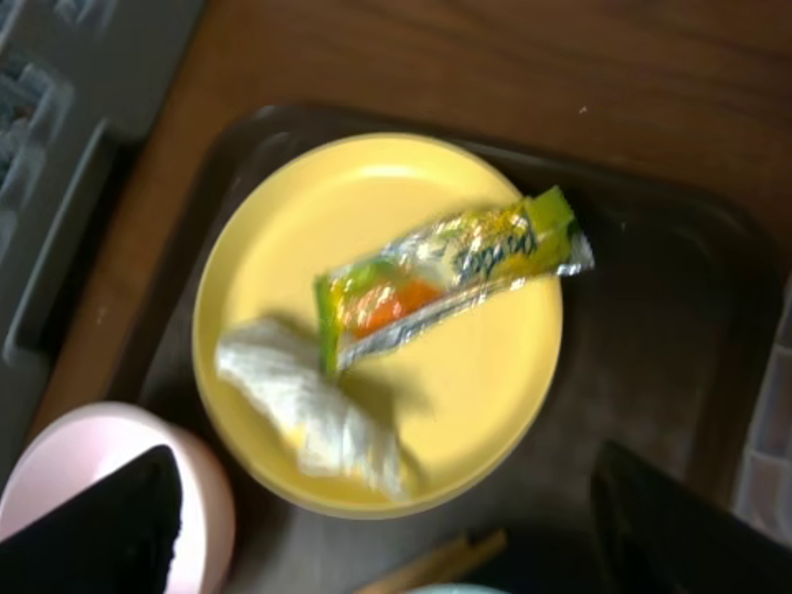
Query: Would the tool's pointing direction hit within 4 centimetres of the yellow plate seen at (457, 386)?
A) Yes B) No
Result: B)
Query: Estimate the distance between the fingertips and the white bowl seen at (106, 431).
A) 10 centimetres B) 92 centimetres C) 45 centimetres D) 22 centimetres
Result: D)
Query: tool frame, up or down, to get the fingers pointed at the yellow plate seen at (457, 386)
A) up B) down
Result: B)
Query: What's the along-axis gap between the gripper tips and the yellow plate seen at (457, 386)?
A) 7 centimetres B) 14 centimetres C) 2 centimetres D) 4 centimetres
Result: B)
